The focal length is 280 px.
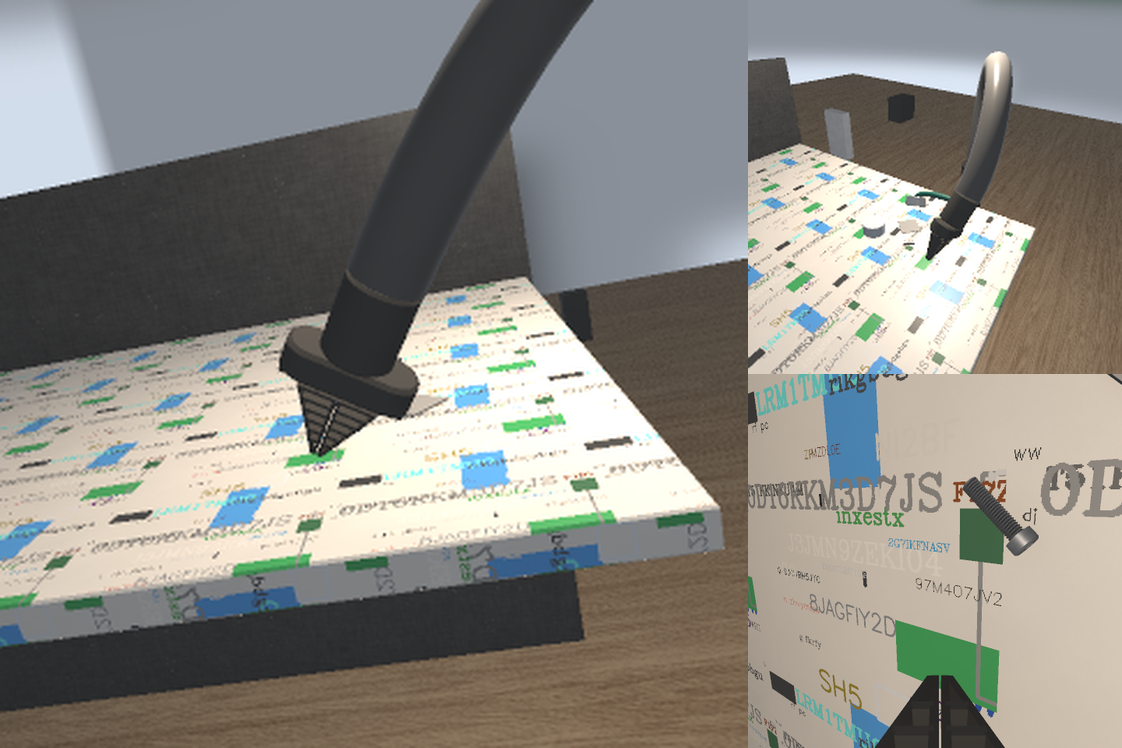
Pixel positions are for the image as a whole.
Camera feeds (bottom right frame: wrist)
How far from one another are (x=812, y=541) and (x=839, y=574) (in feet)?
0.084

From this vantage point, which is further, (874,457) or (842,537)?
(842,537)

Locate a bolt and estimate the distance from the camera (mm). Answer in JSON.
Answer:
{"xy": [1001, 517], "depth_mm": 86}

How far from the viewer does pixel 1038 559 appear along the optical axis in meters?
0.089

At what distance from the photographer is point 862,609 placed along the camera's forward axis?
5.62 inches

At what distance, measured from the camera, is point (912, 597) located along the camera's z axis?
4.80 inches

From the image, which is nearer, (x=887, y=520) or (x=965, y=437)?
(x=965, y=437)

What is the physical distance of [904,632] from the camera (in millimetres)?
129

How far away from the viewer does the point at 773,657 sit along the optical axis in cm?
21.1

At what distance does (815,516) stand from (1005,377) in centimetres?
11.1

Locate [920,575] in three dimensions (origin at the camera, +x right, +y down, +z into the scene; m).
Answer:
(-0.006, 0.006, 0.117)

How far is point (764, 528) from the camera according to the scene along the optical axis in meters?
0.183

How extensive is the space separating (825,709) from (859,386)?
0.183 metres

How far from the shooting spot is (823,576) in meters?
0.156

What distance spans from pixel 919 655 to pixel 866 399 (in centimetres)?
11.1

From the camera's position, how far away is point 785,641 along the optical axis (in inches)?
7.69

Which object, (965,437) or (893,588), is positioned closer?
(965,437)

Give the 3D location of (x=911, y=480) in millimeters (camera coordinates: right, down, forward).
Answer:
(-9, -31, 111)
